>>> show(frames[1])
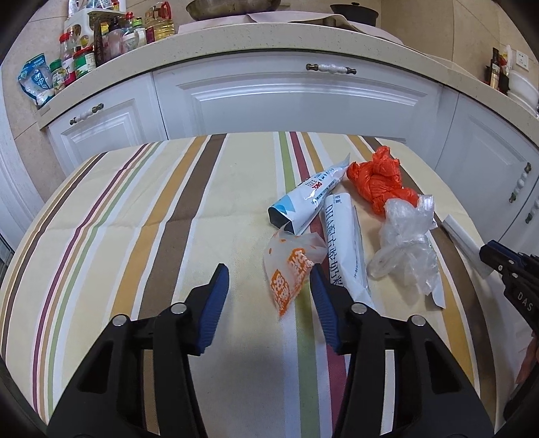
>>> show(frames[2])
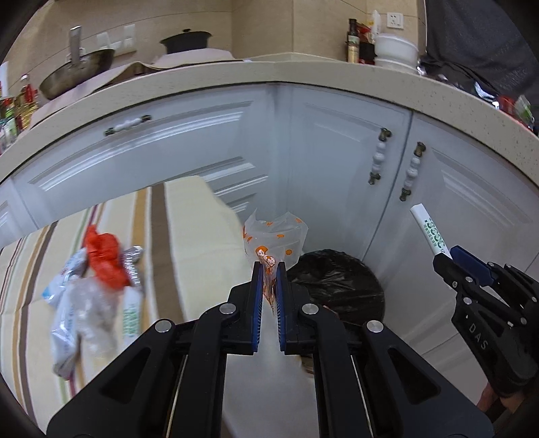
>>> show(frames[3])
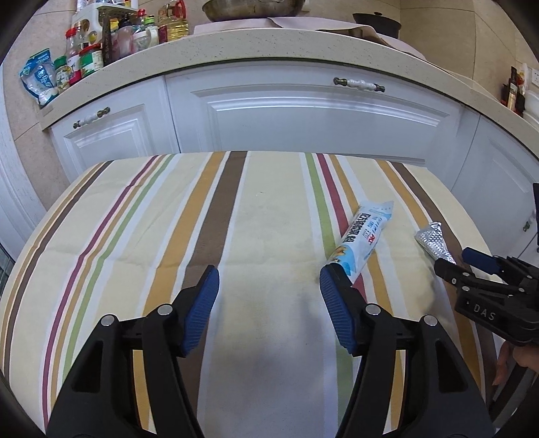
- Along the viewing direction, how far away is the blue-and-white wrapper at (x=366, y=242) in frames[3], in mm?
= 163
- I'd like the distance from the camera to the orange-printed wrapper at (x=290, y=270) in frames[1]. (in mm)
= 119
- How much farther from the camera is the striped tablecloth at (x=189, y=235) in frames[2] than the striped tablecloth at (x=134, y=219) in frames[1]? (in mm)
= 44
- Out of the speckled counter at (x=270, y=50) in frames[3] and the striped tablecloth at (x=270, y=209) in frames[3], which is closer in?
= striped tablecloth
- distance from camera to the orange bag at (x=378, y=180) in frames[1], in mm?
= 188
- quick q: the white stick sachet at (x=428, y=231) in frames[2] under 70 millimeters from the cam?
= nope
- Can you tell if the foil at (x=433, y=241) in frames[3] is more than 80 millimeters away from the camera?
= yep
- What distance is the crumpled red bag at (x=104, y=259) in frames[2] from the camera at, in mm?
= 167
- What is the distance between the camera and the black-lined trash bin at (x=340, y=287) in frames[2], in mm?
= 509
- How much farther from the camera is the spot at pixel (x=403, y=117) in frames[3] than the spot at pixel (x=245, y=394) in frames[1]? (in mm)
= 300
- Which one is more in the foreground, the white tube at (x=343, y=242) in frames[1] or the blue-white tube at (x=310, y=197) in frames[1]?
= white tube
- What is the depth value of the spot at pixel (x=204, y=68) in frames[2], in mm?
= 375
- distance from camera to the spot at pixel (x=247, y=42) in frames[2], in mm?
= 690
